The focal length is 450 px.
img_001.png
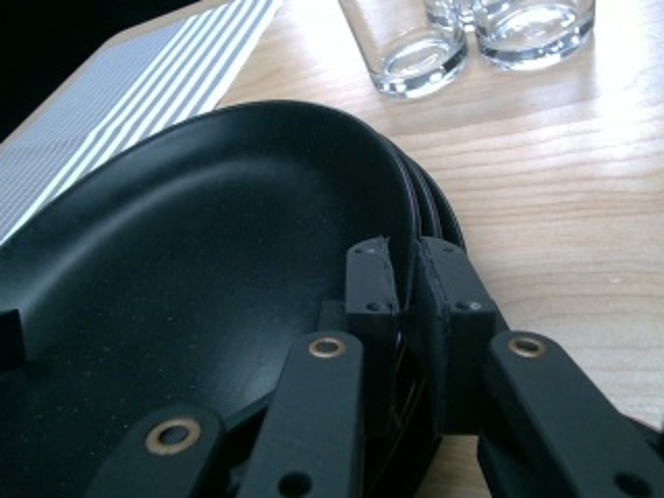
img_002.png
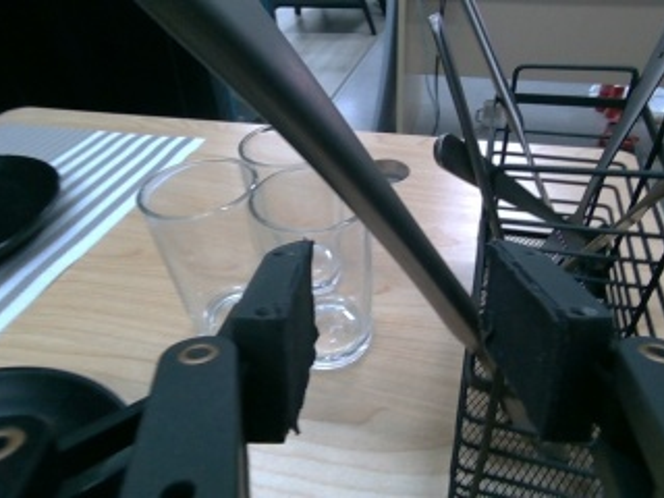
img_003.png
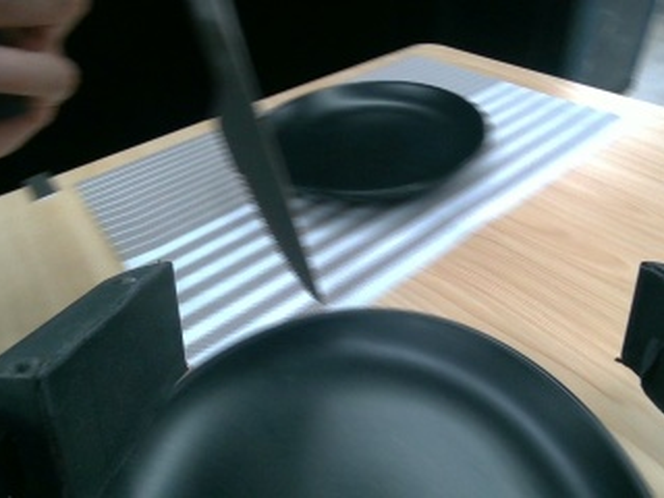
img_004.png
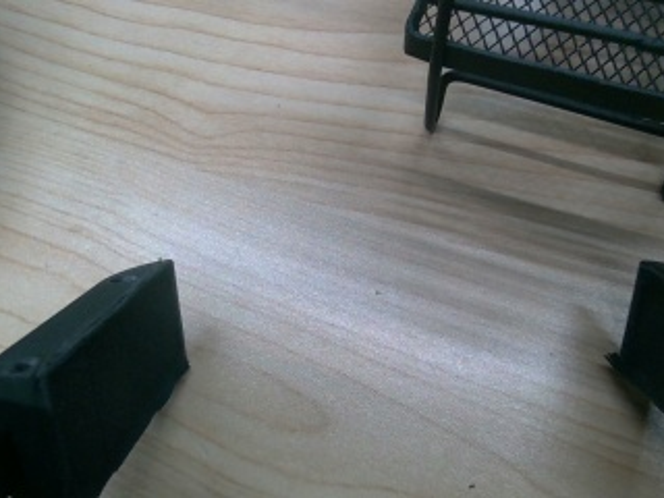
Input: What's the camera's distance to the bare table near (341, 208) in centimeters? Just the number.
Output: 11.2
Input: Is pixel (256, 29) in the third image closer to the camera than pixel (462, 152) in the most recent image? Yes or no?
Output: no
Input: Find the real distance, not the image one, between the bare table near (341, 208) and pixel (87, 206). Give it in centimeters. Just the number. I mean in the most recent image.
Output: 6.4
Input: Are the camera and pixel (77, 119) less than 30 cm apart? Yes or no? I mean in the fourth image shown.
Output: yes
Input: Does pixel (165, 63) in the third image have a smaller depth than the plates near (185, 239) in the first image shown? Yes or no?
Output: no
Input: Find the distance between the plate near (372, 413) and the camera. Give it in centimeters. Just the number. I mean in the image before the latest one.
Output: 20.8
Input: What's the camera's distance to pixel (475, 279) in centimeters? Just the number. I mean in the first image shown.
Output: 8.4
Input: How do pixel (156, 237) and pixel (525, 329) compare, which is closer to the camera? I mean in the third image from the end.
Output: pixel (525, 329)
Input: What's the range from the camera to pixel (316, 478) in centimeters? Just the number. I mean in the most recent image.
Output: 8.6
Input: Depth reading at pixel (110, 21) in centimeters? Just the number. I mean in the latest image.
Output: 14.9
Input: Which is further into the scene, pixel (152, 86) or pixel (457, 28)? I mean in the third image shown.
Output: pixel (457, 28)
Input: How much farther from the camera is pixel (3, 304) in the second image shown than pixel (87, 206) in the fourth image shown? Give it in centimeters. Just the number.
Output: 23.1
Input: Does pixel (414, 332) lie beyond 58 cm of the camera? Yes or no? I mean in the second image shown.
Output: no
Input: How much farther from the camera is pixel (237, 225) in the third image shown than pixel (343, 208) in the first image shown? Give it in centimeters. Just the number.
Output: 18.0
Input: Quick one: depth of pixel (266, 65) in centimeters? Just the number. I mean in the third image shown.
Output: 121.4
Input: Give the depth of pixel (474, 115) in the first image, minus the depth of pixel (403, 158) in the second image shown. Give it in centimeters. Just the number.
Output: -25.4
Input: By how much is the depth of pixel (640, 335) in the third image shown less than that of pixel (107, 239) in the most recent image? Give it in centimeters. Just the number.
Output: 3.6
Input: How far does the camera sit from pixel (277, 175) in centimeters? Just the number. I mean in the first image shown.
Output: 20.5
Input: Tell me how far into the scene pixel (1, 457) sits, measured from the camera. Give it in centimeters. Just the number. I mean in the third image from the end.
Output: 5.3
